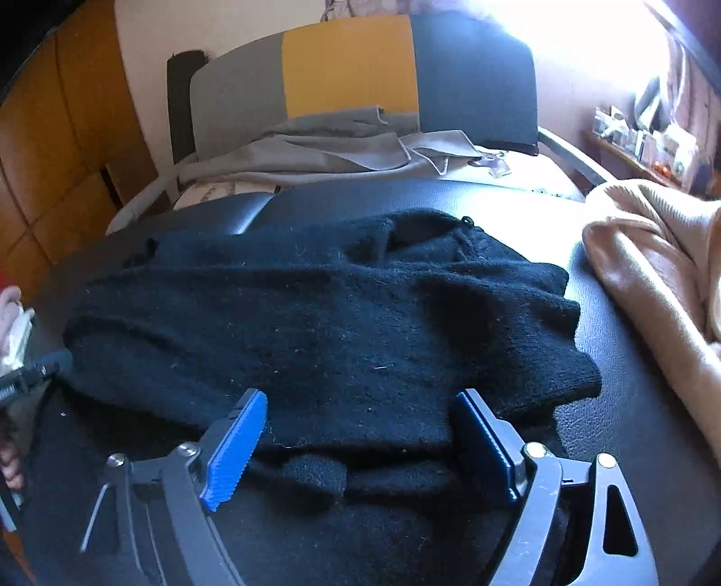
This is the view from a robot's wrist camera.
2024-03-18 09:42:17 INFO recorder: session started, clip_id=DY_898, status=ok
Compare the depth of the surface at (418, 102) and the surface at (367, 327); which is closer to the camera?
the surface at (367, 327)
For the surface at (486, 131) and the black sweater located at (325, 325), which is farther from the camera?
the surface at (486, 131)
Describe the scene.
A dark, partly folded garment lies on a black, leather-like surface, with two gripper jaws with blue pads in front of it. Behind it is a chair or seat with a grey, yellow and blue backrest and a grey cloth on it. A beige fabric lies on the right, and bright light comes in from the upper right.
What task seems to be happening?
A gripper appears to be folding or handling a dark garment.
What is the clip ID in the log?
The clip ID is DY_898.
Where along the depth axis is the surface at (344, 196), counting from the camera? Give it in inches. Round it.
11 in
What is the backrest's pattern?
It has wide vertical blocks of grey, yellow and dark blue.
